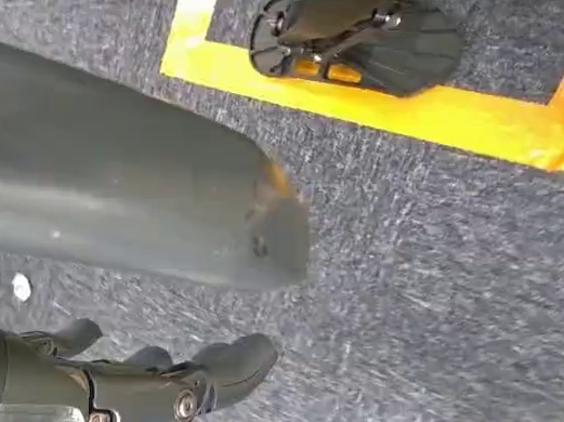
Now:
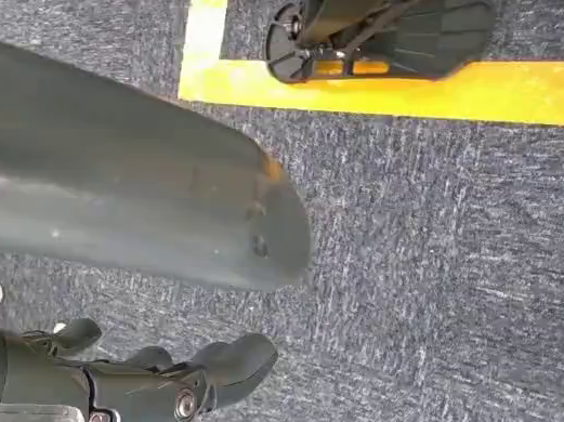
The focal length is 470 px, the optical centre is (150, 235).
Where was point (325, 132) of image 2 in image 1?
[294, 129]
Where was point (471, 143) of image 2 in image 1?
[423, 162]
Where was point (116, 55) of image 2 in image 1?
[105, 17]
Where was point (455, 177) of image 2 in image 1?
[403, 192]
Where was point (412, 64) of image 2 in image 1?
[383, 78]
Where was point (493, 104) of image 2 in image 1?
[448, 129]
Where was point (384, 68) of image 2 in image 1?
[357, 77]
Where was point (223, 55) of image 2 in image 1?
[209, 37]
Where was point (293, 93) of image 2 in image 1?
[270, 86]
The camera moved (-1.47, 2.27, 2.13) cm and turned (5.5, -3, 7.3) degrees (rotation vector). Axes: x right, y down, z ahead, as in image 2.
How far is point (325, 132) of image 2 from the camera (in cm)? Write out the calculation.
In image 1: (294, 129)
Lens distortion: small
Corrected for the turn = (294, 129) rotated by (-5.5, 3, -7.3) degrees = (306, 155)
Disparity in y = 155 - 132 = 23 px
Pixels from centre = 155 - 235 = -80 px
Depth = (focal length × move down - pixels from centre × move ahead) / disparity = (470 × 2.27 - (-80) × 2.13) / 23 = (1066.9 - (-170.4)) / 23 = 1237.3 / 23 = 53.8 cm
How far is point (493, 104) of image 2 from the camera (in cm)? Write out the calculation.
In image 1: (448, 129)
Lens distortion: small
Corrected for the turn = (448, 129) rotated by (-5.5, 3, -7.3) degrees = (463, 134)
Disparity in x = 463 - 493 = -30 px
Pixels from centre = 463 - 150 = 313 px
Depth = (focal length × move right - pixels from centre × move ahead) / disparity = (470 × (-1.47) - 313 × 2.13) / (-30) = (-690.9 - 666.69) / (-30) = -1357.59 / (-30) = 45.3 cm
